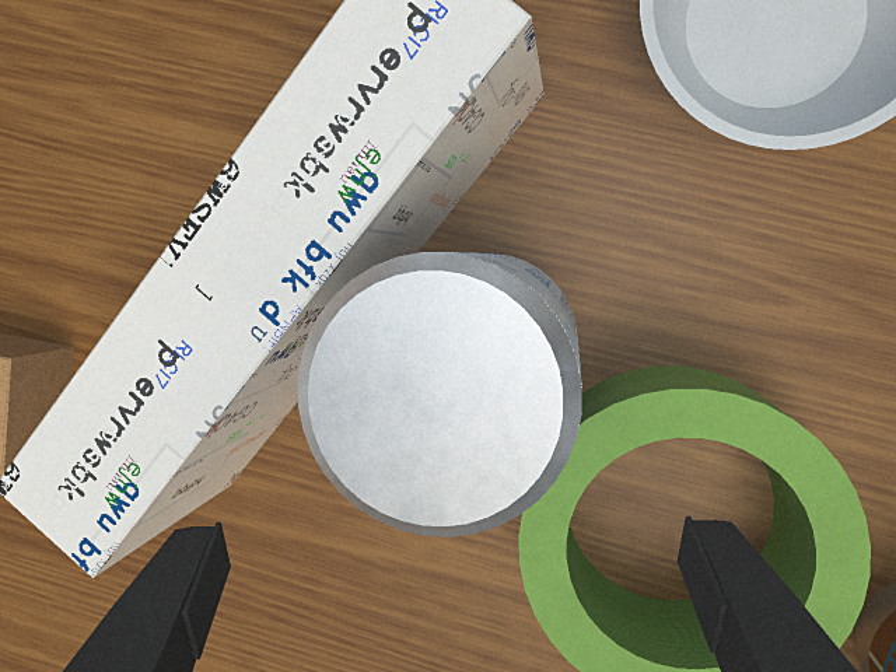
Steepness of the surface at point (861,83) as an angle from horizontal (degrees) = 60°
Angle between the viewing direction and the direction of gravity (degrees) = 11°
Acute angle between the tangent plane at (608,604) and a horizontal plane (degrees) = 90°
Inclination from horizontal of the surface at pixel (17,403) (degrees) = 90°
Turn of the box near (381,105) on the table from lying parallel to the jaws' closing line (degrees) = 49°
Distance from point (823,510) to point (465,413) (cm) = 13 cm
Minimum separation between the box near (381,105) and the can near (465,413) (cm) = 1 cm
